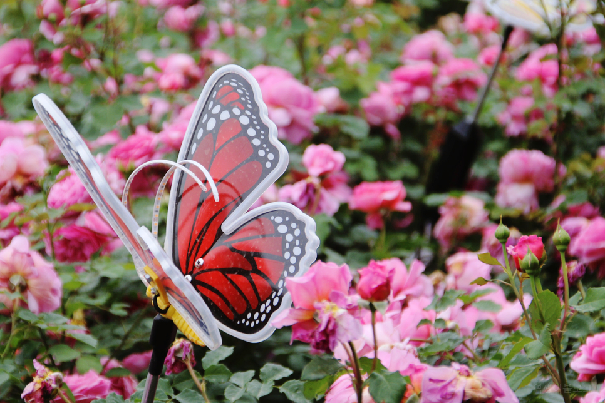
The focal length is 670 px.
The physical width of the decorative butterfly ornament at <211, 215> comes out to 22.1 centimeters.
The decorative butterfly ornament at <211, 215> appears at a camera distance of 60.7 centimeters.
The estimated width of the pink rose bloom at <322, 308> is 7.1 centimeters.
distance from the pink rose bloom at <322, 308> to the decorative butterfly ornament at <211, 215> is roughly 12.9 centimeters
